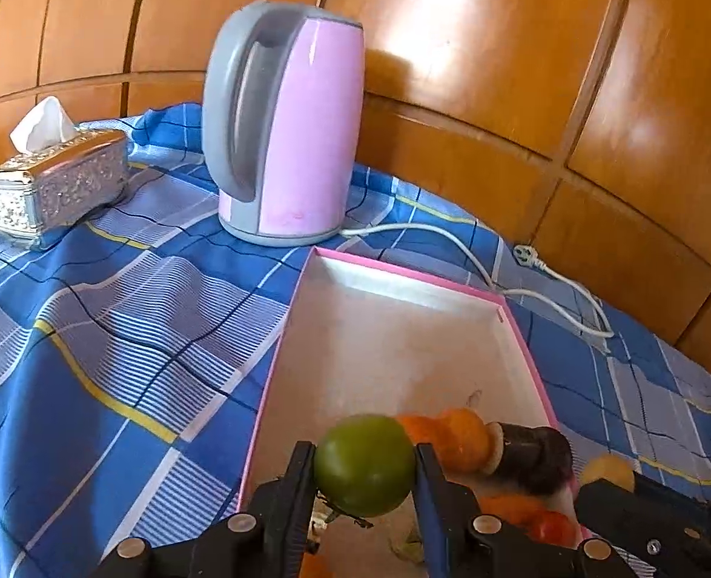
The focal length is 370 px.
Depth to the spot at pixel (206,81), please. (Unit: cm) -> 24.2 cm
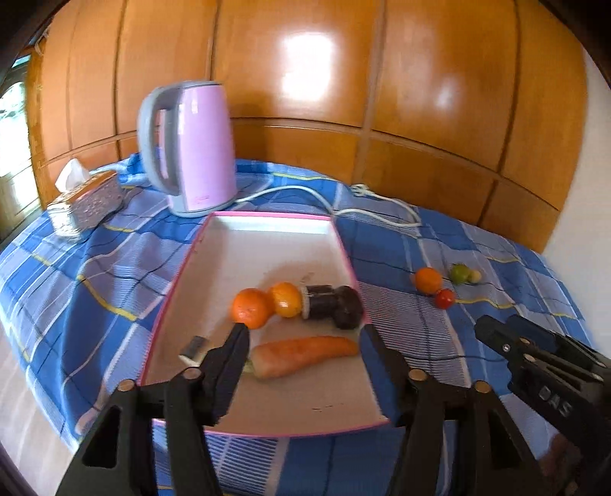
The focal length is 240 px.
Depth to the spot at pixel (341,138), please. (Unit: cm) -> 48.0 cm
